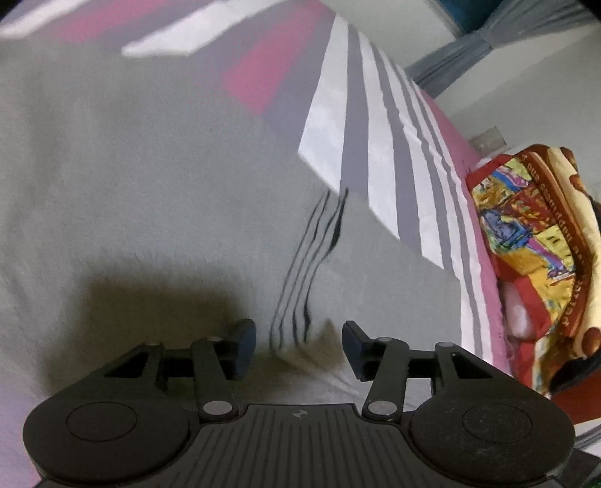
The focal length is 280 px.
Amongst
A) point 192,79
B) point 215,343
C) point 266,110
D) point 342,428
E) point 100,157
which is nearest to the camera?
point 342,428

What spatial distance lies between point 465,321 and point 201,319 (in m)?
0.381

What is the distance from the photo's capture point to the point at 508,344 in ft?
1.782

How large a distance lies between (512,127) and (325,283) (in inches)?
73.85

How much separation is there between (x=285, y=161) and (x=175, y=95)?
107mm

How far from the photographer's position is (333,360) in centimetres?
17.4

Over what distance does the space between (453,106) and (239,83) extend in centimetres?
205.7

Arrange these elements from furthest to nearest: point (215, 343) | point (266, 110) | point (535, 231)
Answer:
1. point (535, 231)
2. point (266, 110)
3. point (215, 343)

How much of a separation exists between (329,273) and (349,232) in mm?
52

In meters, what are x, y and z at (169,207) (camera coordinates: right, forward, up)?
(-0.078, 0.147, 0.031)

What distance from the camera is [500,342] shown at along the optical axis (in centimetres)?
49.8

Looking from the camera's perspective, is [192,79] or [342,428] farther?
[192,79]

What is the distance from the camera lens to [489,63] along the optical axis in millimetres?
1221

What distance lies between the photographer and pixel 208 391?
6.6cm

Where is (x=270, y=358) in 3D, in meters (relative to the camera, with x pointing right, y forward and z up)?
(-0.019, 0.154, -0.057)

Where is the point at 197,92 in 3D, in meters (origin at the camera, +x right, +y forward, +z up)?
(-0.086, 0.182, 0.135)

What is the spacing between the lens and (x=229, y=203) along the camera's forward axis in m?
0.174

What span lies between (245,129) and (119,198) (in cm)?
11.8

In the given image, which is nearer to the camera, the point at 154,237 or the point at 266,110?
the point at 154,237

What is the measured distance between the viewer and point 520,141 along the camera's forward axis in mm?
1166

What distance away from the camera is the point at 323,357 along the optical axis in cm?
17.1

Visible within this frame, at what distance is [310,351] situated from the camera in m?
0.169

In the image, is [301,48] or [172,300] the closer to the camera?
[172,300]
